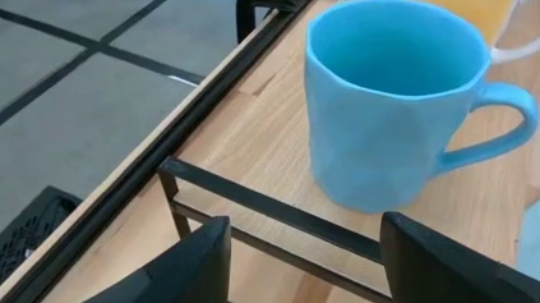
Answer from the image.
The blue mug at 398,58 width? (in centimetres) Leave out the unit. Answer: 9.6
